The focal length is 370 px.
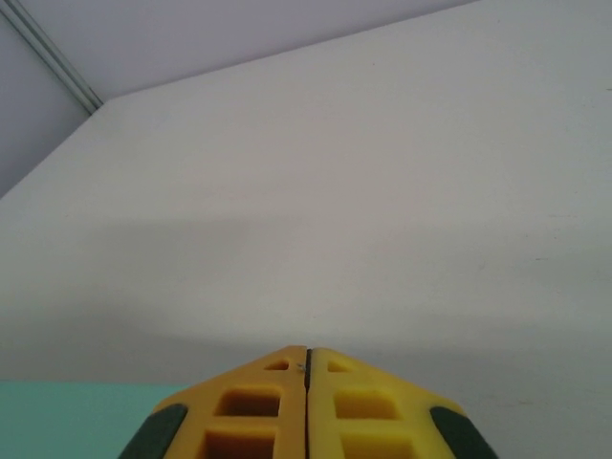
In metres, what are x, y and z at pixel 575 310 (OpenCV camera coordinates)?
(0.131, 0.040, 0.181)

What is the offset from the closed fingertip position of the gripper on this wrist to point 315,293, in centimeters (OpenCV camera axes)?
(0.4, 0.7, 15.3)

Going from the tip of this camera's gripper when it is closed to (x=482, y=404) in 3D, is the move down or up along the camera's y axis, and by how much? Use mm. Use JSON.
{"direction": "down", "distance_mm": 45}

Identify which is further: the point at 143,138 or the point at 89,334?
the point at 143,138

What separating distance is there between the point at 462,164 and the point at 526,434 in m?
0.181

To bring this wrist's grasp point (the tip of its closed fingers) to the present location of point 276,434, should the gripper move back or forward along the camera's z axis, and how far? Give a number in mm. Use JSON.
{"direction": "back", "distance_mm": 36}

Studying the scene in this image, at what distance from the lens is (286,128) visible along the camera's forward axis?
1.350ft

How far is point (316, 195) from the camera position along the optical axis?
31.5 centimetres

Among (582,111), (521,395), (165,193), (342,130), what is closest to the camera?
(521,395)

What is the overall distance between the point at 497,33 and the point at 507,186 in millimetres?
229

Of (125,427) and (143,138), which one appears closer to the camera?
(125,427)

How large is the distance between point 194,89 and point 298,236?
0.443 metres

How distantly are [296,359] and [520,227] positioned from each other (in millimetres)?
193

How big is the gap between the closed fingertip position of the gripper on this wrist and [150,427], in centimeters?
4.4

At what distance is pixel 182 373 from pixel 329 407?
0.208m

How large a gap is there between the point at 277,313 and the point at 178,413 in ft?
0.612

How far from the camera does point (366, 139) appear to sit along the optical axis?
1.123 feet

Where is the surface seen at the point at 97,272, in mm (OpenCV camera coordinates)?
(-204, 42, 359)

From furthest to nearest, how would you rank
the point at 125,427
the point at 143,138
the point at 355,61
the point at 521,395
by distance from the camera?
1. the point at 143,138
2. the point at 355,61
3. the point at 125,427
4. the point at 521,395

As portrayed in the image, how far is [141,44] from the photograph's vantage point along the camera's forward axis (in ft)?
2.103

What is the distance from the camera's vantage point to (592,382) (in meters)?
0.160

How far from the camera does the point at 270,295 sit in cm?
26.0

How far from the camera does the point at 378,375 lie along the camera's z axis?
0.249ft

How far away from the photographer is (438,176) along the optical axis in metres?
0.277

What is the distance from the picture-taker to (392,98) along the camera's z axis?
37.3 centimetres

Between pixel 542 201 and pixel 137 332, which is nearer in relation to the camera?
pixel 542 201

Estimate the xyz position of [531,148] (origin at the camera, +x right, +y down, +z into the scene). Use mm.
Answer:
(158, -57, 262)
